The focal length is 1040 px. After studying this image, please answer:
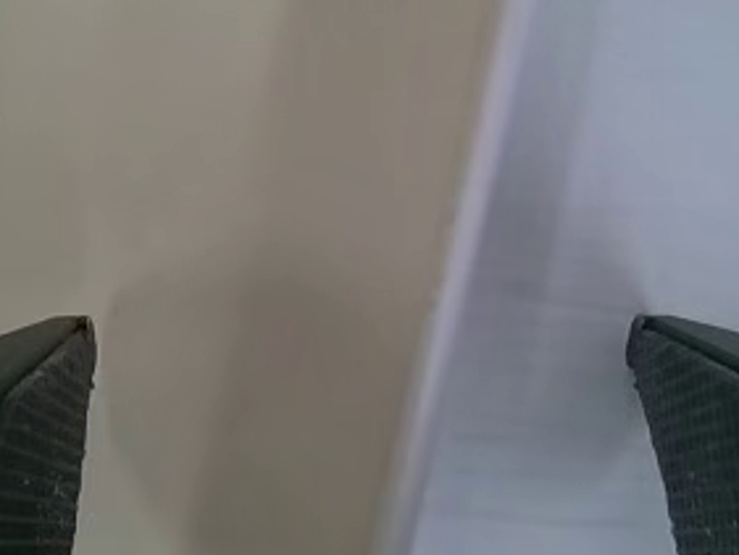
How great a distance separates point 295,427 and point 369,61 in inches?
1.51

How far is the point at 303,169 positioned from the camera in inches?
4.21

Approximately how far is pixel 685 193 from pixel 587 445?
0.027m

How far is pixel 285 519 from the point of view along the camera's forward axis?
107 millimetres

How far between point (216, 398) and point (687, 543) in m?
0.047

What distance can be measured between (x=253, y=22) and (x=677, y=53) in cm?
4.3

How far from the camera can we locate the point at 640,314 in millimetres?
104

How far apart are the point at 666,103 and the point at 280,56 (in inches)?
1.55

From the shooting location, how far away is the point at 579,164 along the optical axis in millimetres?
107

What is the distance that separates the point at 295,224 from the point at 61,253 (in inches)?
0.96

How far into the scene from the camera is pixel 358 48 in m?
0.107

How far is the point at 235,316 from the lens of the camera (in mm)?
107

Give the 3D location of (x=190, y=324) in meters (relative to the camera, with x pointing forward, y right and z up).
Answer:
(0.107, -0.019, -0.005)

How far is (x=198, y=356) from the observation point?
0.350 ft

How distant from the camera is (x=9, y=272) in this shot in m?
0.105

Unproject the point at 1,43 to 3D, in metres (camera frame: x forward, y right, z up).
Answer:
(0.103, -0.038, 0.024)

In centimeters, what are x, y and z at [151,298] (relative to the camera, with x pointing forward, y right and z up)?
(10.6, -2.3, -0.2)

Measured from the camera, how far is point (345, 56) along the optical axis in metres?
0.107
